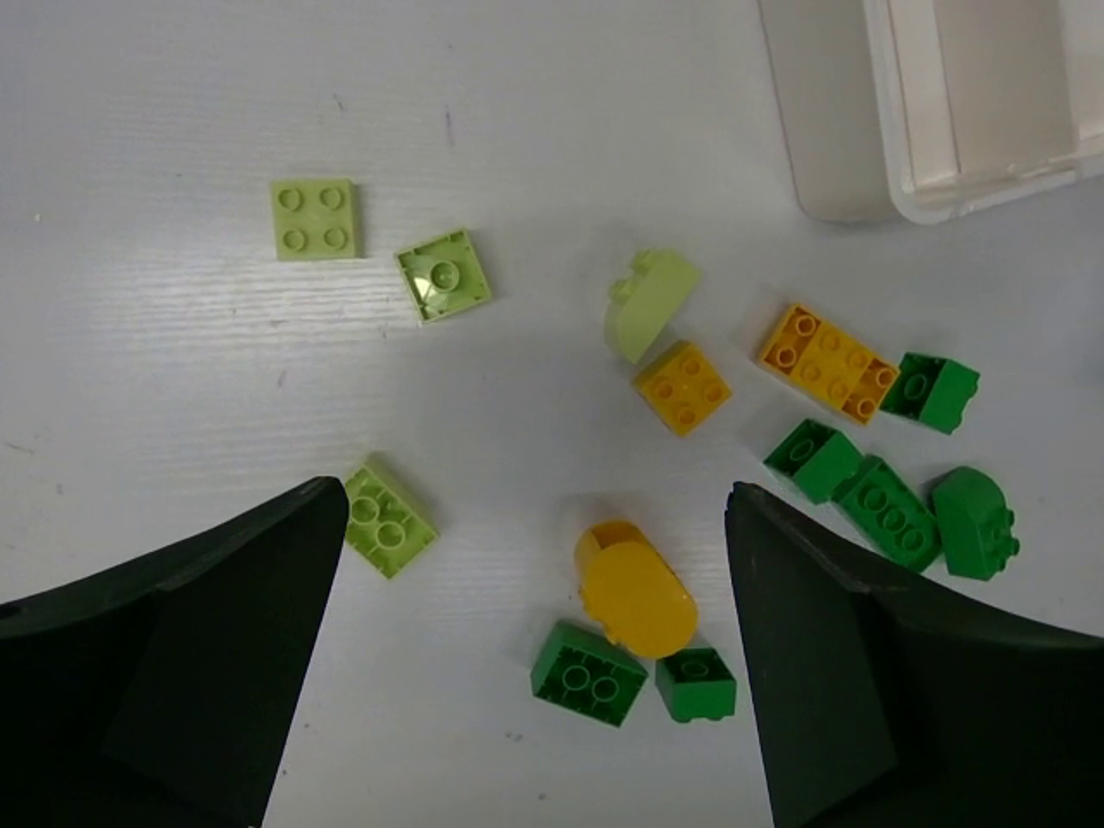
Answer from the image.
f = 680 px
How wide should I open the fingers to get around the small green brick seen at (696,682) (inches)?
1.5 inches or so.

